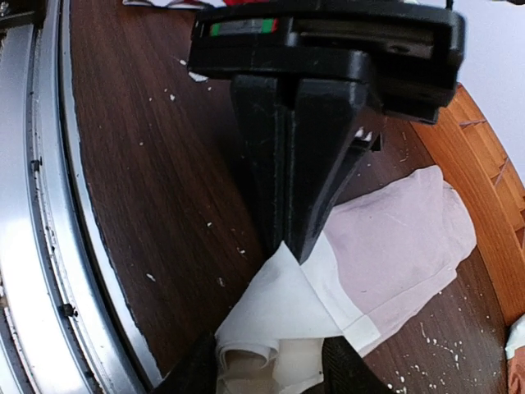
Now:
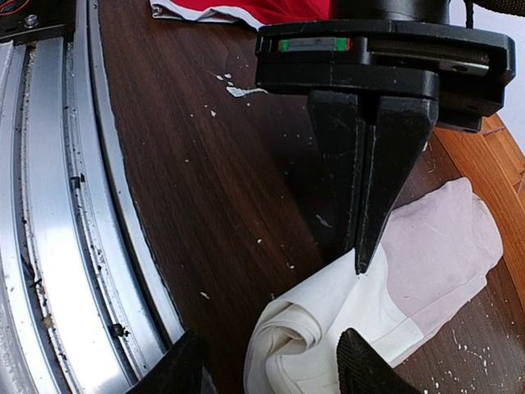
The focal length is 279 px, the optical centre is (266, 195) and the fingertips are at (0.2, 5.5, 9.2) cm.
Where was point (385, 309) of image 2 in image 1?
[338, 305]
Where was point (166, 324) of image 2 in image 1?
[115, 304]
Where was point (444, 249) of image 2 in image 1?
[408, 241]
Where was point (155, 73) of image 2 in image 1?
[118, 58]
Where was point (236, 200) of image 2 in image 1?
[188, 184]
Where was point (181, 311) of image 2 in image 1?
[127, 293]
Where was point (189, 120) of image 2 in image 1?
[148, 104]
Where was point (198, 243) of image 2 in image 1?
[146, 225]
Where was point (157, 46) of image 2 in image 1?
[123, 32]
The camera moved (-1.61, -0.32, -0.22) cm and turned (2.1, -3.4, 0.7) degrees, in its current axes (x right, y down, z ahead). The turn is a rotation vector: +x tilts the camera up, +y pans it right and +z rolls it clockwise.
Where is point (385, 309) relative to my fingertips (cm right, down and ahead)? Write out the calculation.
Same point in image 1: (338, 305)
Lens distortion: too large to triangulate
Estimated depth: about 13.4 cm
Right of the camera: about 6.5 cm
Down from the camera: about 6.2 cm
From the fingertips = (right, down, depth) - fingertips = (6.5, 6.2, 13.4) - (0.2, 5.5, 9.2) = (6.3, 0.7, 4.2) cm
Is that point where the fingertips would close? no
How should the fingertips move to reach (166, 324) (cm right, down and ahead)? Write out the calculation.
Same point in image 1: (115, 304)
Lens distortion: too large to triangulate
Estimated depth: about 10.1 cm
Right of the camera: about -4.1 cm
Down from the camera: about 5.3 cm
From the fingertips = (right, down, depth) - fingertips = (-4.1, 5.3, 10.1) - (0.2, 5.5, 9.2) = (-4.3, -0.2, 0.9) cm
Is that point where the fingertips would close? maybe
